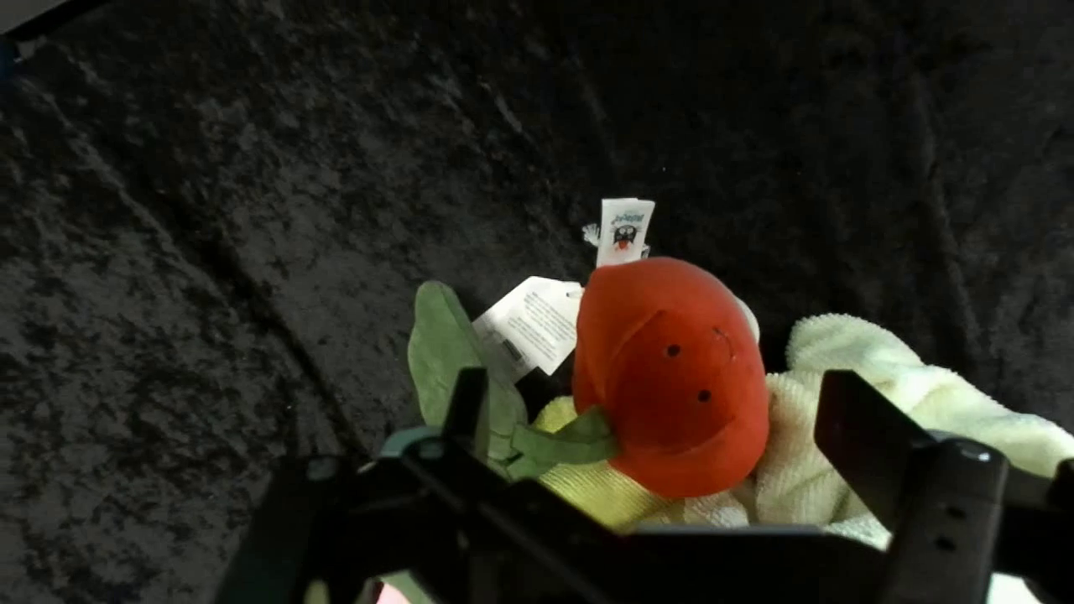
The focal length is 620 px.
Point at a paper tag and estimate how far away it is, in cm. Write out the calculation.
Location: (538, 323)
Opposite edges: (513, 288), (565, 359)
Size in pixels = sqrt((565 - 513)^2 + (359 - 288)^2) = 88 px
True size ≈ 3.8 cm
Distance from the camera = focal length * true size / size in pixels = 620 * 3.8 / 88 = 26.8 cm
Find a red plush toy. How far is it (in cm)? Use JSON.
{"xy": [671, 378], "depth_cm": 19.2}
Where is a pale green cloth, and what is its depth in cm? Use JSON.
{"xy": [847, 344], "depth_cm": 23.1}
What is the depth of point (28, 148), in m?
0.30
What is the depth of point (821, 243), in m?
0.25
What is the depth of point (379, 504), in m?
0.11
